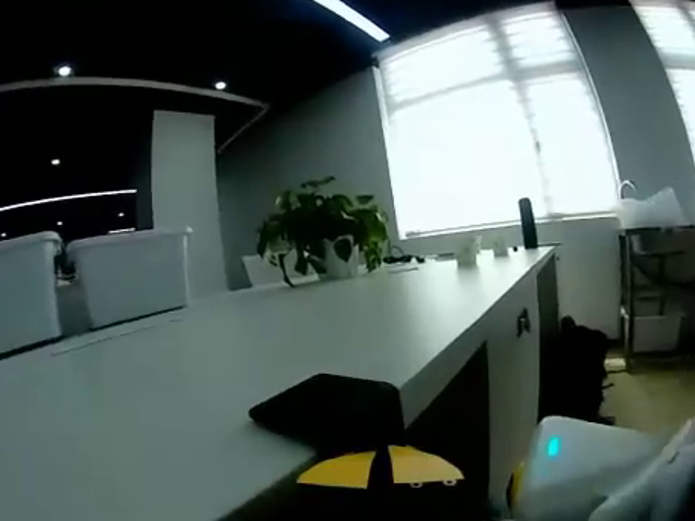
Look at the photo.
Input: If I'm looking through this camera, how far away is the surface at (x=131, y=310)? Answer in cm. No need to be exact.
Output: 75 cm.
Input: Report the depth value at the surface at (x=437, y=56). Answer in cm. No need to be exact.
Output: 223 cm.
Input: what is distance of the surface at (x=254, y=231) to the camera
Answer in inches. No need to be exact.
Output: 148 in.
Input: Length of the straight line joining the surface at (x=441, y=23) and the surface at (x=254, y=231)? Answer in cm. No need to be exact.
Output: 302 cm.
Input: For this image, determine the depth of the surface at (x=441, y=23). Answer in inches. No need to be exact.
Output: 84 in.
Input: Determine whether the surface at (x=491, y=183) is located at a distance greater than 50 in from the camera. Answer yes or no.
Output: Yes.
